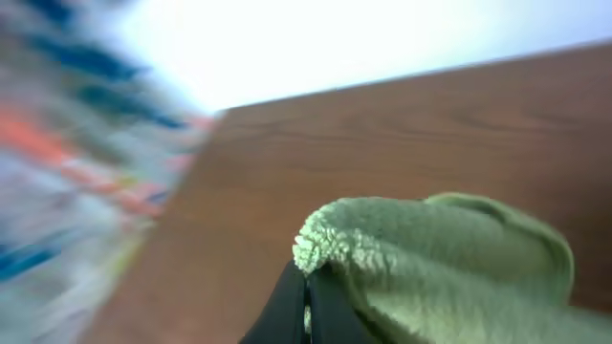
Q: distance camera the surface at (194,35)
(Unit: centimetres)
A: 76.7
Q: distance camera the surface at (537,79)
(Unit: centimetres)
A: 40.5
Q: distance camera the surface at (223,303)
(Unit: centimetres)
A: 51.4
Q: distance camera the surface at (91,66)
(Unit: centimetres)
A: 95.6
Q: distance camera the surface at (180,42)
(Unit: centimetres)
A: 81.7
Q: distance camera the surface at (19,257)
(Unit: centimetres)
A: 87.4
